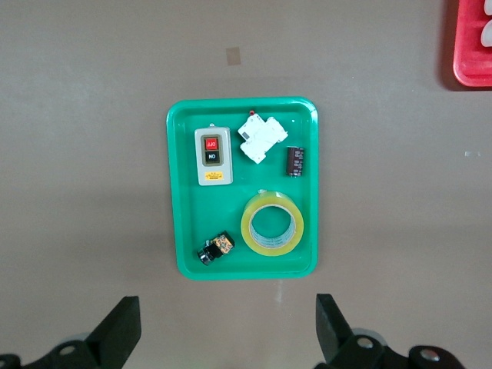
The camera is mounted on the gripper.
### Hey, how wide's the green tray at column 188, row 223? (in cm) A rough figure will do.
about 27 centimeters

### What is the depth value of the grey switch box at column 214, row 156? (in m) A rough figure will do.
about 0.50 meters

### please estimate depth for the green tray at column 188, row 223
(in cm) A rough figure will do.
about 57 centimeters

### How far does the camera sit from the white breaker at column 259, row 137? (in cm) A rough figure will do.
about 51 centimeters

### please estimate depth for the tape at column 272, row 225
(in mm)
about 574 millimeters

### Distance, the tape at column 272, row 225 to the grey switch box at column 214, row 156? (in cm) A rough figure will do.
about 18 centimeters

